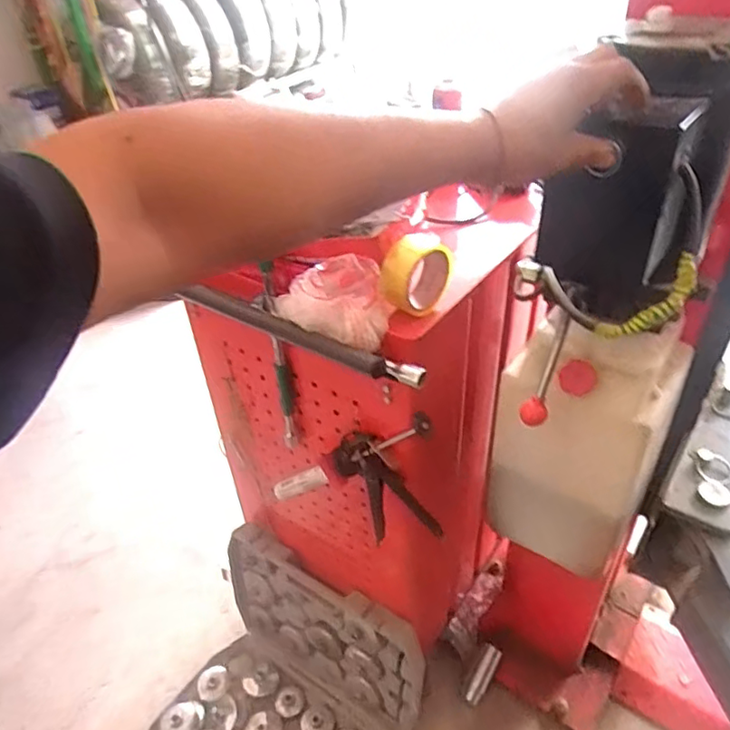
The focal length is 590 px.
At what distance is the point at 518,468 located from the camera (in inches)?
31.72

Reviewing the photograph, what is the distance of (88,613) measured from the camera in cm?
155.0

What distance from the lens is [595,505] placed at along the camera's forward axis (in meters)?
0.763

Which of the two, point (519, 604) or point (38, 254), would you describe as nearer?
point (38, 254)

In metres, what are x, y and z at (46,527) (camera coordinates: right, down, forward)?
(-0.991, 0.506, 1.837)

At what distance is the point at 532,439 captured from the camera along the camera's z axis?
0.767 m

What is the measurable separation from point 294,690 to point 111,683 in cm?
45.0

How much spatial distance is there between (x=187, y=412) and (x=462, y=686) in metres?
1.348

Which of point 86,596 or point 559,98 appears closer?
point 559,98

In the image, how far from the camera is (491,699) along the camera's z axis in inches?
52.57

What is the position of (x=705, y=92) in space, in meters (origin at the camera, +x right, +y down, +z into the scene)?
(0.276, -0.221, 0.479)

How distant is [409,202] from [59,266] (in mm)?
566

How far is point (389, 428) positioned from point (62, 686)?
3.745 ft

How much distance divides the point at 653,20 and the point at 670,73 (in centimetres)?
7.2

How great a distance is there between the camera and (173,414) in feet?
7.350

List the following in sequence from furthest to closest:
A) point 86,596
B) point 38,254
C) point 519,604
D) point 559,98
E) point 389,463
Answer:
point 86,596, point 519,604, point 389,463, point 559,98, point 38,254

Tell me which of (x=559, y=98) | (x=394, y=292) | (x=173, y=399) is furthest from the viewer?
(x=173, y=399)

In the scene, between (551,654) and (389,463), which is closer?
(389,463)

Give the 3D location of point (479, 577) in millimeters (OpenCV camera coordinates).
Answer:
(283, 525, 1460)

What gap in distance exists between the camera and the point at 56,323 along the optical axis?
9.97 inches

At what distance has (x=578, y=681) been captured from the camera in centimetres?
132.8

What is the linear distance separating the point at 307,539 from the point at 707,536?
699 millimetres

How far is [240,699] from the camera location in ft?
4.412
